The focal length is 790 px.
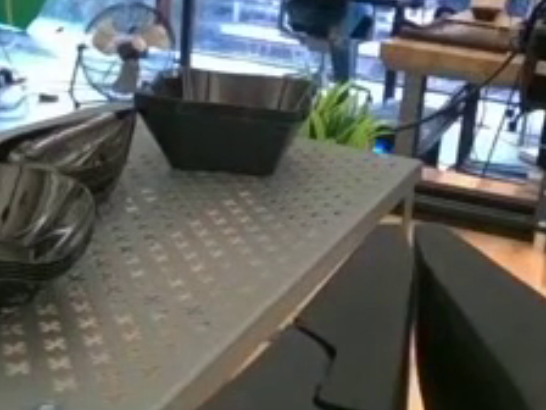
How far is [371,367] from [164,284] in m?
0.21

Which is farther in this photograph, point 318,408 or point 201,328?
point 201,328

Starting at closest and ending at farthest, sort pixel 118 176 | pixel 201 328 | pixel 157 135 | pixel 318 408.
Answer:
pixel 318 408, pixel 201 328, pixel 118 176, pixel 157 135

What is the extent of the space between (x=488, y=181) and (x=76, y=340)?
70.2cm

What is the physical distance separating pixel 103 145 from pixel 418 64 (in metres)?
1.72

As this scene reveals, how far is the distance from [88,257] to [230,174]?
0.13 metres

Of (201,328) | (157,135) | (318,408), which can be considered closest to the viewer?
(318,408)

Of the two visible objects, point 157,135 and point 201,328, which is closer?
point 201,328

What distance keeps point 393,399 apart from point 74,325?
0.639 feet

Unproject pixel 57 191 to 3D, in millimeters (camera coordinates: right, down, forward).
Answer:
(-72, -5, 275)

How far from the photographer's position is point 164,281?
0.915 feet

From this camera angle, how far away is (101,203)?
346 millimetres

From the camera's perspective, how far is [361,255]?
0.10 meters

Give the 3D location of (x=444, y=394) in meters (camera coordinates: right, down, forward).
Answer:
(0.019, 0.021, 0.087)

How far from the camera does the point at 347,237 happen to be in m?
0.34

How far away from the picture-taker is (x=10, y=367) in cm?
22.2

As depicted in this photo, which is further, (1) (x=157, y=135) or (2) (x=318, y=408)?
(1) (x=157, y=135)

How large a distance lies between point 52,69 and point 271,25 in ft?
4.04

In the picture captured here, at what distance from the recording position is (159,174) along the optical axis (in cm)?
39.5

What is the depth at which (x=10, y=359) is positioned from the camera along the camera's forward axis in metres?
0.23

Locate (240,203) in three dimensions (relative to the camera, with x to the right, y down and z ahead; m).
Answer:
(-0.014, -0.001, 0.367)

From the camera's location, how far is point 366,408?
0.199ft

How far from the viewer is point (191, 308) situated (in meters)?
0.26
